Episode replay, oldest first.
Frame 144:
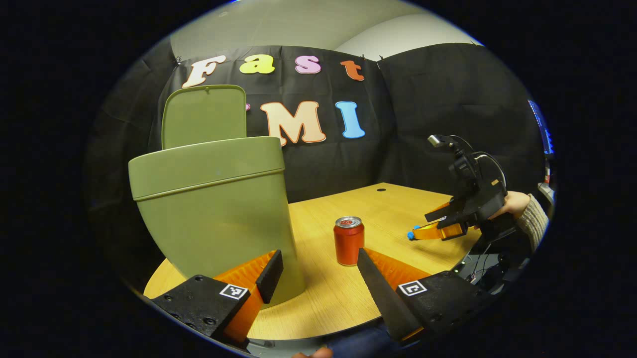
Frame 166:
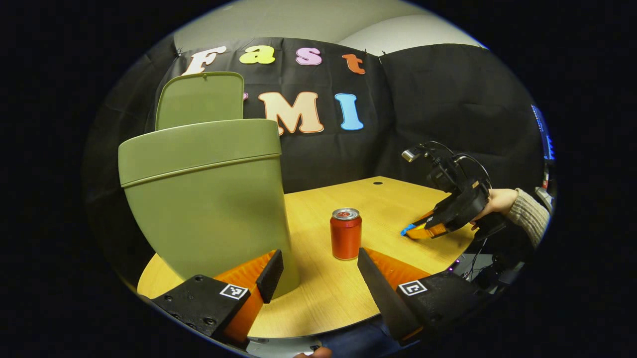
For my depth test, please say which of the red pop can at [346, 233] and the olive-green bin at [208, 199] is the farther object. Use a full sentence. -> When the red pop can at [346, 233] and the olive-green bin at [208, 199] are compared by camera distance, the farther is the red pop can.
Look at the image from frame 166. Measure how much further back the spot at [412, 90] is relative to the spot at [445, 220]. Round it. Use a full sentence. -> The depth gap between the spot at [445, 220] and the farther spot at [412, 90] is 51cm.
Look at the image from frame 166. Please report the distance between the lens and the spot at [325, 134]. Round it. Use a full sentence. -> The spot at [325, 134] is at a depth of 81cm.
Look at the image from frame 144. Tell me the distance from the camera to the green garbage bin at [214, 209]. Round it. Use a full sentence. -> From where the picture was taken, the green garbage bin at [214, 209] is about 13cm away.
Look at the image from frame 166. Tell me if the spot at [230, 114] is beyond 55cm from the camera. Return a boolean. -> False
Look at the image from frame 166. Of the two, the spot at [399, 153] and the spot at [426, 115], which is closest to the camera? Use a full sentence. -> Of the spot at [399, 153] and the spot at [426, 115], the lower depth value goes to the spot at [426, 115].
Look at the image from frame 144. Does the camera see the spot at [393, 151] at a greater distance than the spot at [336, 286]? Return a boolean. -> True
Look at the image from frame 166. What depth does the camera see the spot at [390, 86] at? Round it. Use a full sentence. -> In camera coordinates, the spot at [390, 86] has a depth of 82cm.
